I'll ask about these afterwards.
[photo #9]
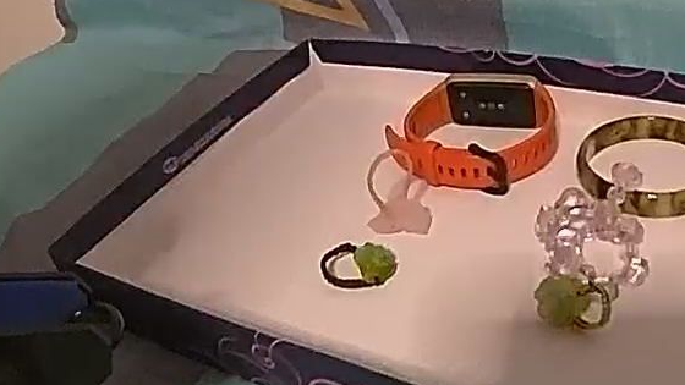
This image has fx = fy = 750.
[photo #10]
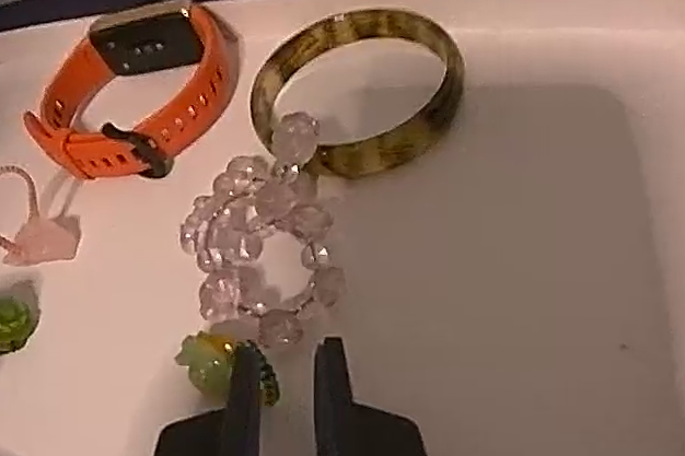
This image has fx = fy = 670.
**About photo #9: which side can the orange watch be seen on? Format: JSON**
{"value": "right"}

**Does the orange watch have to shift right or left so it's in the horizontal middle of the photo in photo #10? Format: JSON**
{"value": "right"}

